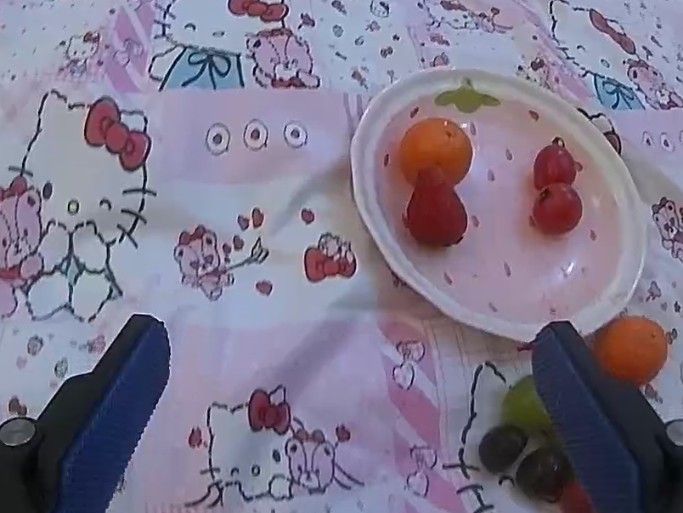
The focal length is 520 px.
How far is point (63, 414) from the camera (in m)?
0.072
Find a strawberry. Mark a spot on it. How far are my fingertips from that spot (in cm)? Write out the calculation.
Where the fingertips would meet: pixel (348, 320), depth ≈ 13.1 cm
Strawberry: pixel (437, 219), depth ≈ 28.2 cm
Forward = object depth − fingertip depth = 28.2 − 13.1 = 15.1 cm
Right of the fingertips ≈ 4.9 cm
Down from the fingertips ≈ -1.5 cm
Total distance = √(forward² + right² + down²) = √(15.1² + 4.9² + (-1.5)²) = 15.9 cm
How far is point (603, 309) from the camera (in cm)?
26.9
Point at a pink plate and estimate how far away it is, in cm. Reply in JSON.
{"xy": [513, 277], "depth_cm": 29.9}
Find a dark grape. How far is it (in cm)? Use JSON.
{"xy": [504, 442], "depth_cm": 22.1}
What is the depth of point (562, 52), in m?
0.413
